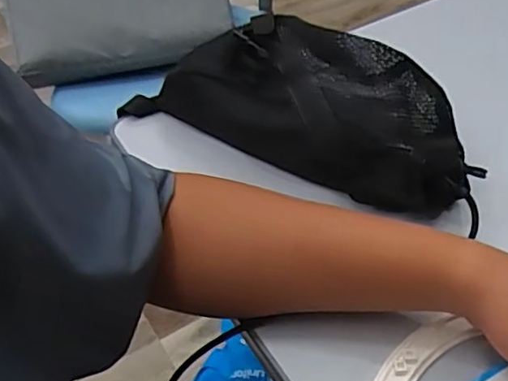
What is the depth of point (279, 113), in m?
0.46
